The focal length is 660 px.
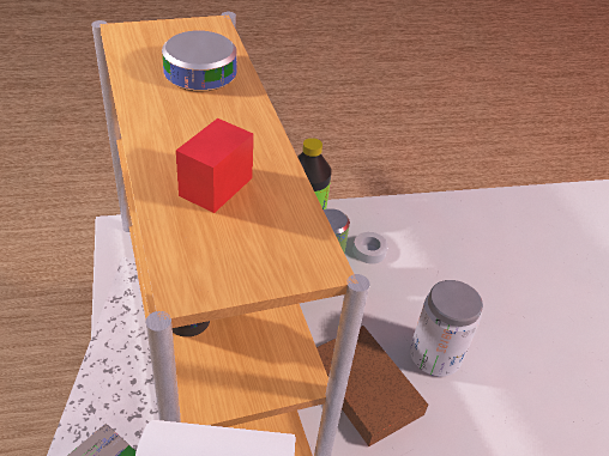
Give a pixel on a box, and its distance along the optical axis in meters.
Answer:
(375, 390), 0.879 meters

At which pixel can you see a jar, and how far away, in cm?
(446, 327), 86.1 cm

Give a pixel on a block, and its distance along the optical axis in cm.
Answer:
[215, 164], 57.6 cm

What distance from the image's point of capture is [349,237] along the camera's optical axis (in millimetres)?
1125

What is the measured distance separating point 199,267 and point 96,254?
0.547 metres

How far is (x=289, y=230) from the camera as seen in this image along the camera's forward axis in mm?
602

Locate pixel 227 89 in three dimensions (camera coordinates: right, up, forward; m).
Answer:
(-0.089, 0.160, 0.760)

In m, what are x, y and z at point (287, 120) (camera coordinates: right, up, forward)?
(-0.064, 0.399, 2.448)

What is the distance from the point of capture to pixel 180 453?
39.2 centimetres

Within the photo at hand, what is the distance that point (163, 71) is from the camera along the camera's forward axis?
764mm

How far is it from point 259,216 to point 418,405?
1.320 ft

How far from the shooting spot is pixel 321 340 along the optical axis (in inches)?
38.03

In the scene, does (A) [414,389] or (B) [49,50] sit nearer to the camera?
(A) [414,389]

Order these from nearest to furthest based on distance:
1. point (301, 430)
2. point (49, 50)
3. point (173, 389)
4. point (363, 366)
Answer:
point (173, 389), point (301, 430), point (363, 366), point (49, 50)

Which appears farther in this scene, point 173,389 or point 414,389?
point 414,389

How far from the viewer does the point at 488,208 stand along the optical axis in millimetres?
1208

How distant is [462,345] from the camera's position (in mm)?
884

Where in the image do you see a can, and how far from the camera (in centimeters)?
(199, 60), 73.4 centimeters

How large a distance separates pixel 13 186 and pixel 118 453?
1513 millimetres

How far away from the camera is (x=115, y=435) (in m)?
0.803

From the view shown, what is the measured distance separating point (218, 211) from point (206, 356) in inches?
7.12
